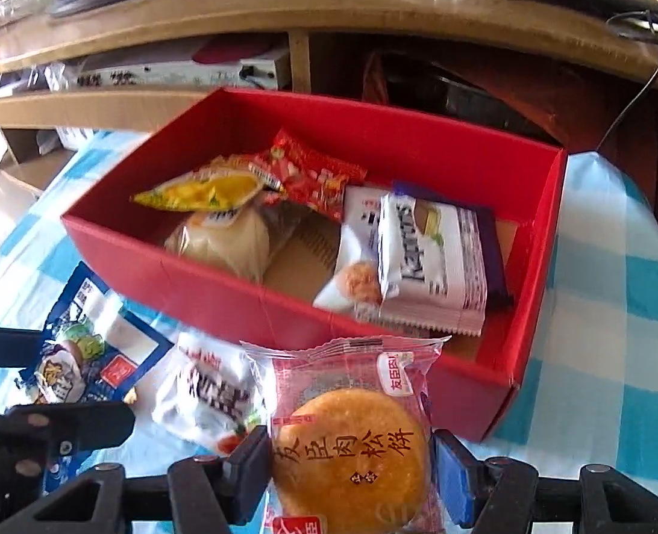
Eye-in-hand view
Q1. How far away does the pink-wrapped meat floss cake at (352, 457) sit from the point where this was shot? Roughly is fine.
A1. 0.12 m

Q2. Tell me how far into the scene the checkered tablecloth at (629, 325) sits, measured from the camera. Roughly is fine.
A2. 0.24 m

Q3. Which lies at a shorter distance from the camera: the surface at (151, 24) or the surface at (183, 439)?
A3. the surface at (183, 439)

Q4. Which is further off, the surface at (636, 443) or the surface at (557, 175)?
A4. the surface at (557, 175)

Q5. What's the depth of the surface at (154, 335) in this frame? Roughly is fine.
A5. 0.17 m

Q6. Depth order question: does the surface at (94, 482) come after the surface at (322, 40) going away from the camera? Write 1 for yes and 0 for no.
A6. 0

